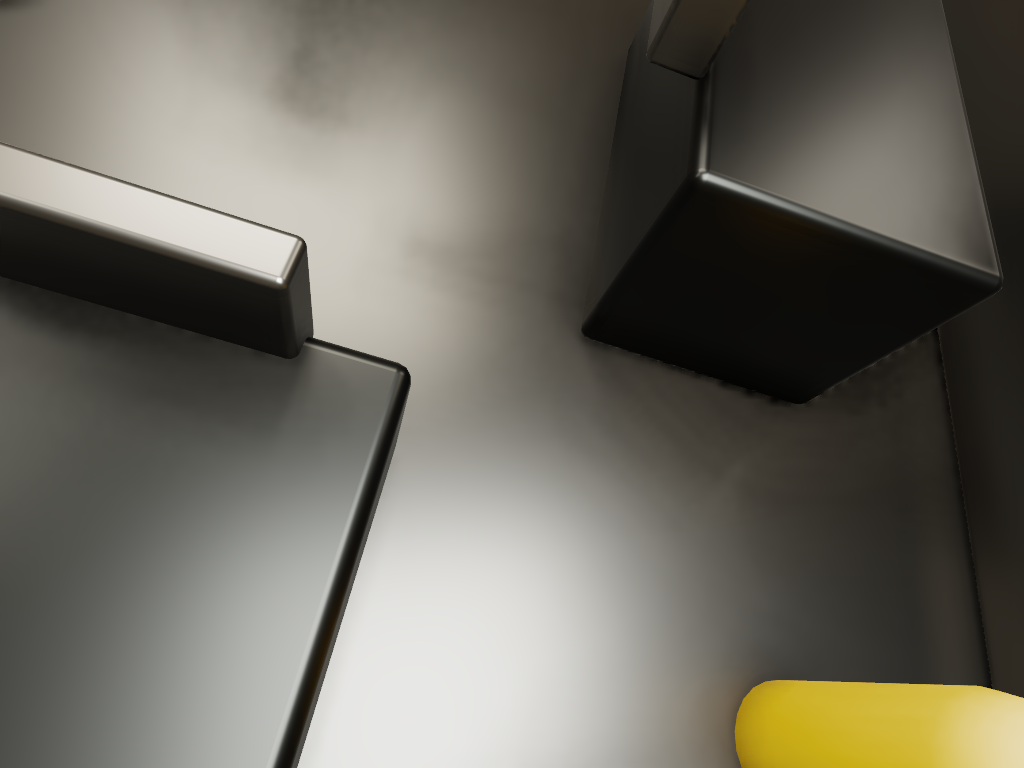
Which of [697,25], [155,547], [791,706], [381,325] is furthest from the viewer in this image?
[381,325]

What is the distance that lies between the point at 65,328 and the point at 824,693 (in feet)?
1.536

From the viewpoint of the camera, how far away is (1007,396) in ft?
1.770

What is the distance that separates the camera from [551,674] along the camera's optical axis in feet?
1.343

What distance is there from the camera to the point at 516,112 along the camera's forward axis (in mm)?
623

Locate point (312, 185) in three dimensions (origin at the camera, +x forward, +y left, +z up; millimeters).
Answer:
(524, 171, 171)

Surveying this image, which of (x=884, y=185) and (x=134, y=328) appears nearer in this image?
(x=134, y=328)

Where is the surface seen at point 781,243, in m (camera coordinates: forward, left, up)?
(0.382, -0.169, 0.088)

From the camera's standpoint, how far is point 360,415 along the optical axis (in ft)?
1.034

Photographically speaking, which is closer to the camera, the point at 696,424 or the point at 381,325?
the point at 381,325

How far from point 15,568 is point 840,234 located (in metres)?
0.452

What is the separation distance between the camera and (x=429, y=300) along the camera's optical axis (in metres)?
0.506

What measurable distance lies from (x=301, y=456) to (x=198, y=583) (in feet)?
0.229

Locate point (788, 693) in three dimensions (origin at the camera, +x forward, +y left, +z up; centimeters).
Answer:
(40.1, -18.2, -20.3)

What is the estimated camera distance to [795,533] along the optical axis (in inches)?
19.72

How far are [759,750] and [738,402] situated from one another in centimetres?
26.8

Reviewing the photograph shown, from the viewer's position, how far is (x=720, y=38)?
0.359m

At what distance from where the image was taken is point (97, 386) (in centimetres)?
28.9

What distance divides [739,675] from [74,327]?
469 millimetres

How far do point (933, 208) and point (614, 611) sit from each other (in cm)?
34.4

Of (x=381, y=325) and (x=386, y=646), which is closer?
(x=386, y=646)

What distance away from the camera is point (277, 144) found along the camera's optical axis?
532 millimetres

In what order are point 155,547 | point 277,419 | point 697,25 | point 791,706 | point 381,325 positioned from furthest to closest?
1. point 381,325
2. point 791,706
3. point 697,25
4. point 277,419
5. point 155,547
